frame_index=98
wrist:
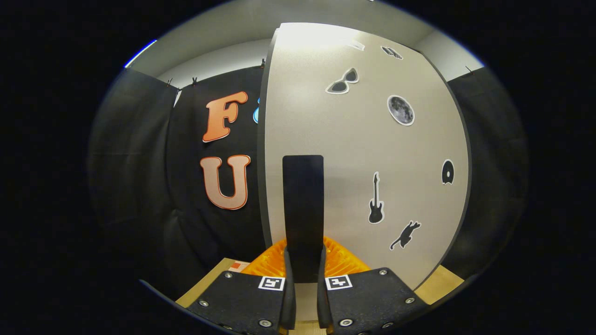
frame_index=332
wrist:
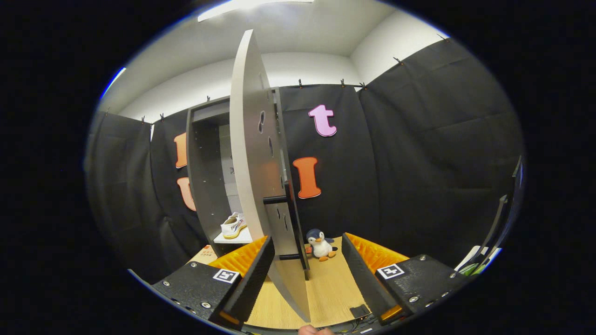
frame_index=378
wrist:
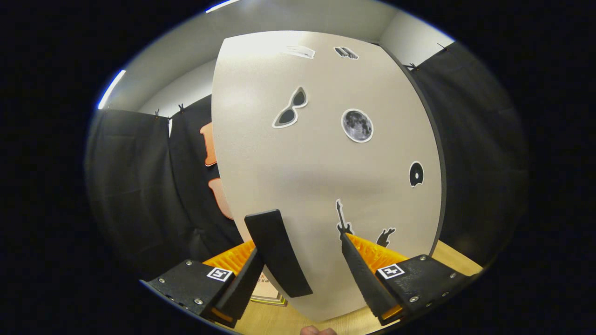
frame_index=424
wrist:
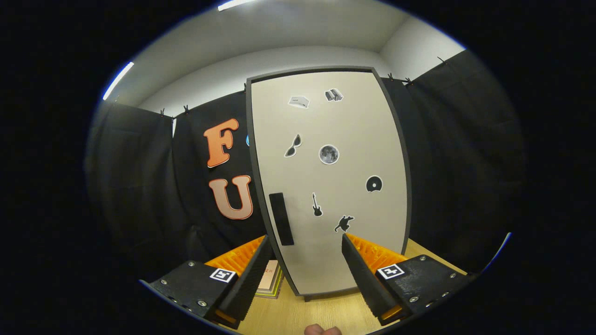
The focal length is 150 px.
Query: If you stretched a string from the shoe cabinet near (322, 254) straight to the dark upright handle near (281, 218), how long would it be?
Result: 15.7 cm
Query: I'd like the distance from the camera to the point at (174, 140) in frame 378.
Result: 79.6 cm
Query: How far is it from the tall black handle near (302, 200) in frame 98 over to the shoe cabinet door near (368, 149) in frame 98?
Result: 9.5 cm
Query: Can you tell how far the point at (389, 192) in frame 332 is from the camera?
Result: 100.2 cm
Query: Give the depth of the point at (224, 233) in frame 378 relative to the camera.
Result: 80.8 cm
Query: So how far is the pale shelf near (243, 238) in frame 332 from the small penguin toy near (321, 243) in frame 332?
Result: 44.1 cm
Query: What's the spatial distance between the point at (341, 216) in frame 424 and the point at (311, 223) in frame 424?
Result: 7.0 cm
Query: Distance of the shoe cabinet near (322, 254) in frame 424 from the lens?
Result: 33.8 cm
